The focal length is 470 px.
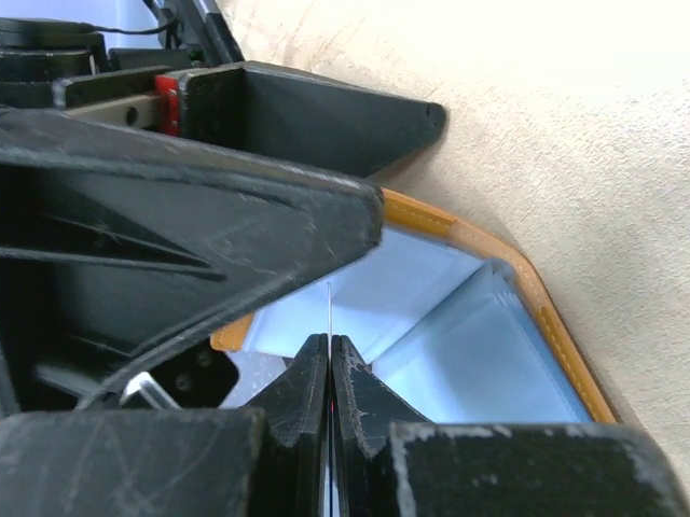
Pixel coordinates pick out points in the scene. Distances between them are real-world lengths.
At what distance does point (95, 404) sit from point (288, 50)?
207 millimetres

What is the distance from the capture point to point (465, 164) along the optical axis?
0.544ft

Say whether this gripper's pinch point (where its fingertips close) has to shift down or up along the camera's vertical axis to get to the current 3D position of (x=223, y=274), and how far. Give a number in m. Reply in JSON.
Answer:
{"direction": "up", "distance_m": 0.025}

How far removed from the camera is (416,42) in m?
0.173

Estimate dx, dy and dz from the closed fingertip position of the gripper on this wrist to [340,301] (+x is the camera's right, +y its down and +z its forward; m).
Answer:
(0.002, -0.012, 0.025)

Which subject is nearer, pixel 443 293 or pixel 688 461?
pixel 688 461

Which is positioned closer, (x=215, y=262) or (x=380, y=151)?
(x=215, y=262)

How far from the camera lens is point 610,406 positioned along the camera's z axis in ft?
0.452

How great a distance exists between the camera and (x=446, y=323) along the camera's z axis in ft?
0.581

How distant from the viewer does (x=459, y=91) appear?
16.1 centimetres

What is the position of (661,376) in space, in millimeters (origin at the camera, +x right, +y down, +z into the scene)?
(84, 31, 124)

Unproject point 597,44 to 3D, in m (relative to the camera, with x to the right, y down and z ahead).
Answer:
(0.065, -0.055, 0.120)

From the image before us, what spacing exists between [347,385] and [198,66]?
291 millimetres

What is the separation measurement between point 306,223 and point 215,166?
2.0cm

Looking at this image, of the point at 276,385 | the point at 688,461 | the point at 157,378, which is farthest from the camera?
the point at 157,378

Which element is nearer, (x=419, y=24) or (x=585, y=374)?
(x=585, y=374)

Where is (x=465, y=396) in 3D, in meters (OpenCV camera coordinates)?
(0.045, 0.052, 0.175)

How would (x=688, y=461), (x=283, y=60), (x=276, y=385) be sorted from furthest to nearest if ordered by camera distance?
(x=283, y=60) → (x=688, y=461) → (x=276, y=385)

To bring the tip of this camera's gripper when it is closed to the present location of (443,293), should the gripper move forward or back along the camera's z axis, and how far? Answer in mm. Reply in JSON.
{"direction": "forward", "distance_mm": 26}

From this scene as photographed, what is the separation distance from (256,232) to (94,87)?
0.269 ft

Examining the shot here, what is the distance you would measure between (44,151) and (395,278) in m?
0.113

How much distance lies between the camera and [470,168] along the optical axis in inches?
6.45

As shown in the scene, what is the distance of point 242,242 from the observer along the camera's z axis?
9.3cm

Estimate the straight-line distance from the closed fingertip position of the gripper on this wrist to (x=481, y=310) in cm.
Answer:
5.4

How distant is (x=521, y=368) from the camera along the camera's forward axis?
153 mm

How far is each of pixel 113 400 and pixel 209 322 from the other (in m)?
0.039

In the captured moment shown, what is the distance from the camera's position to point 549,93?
13.4 cm
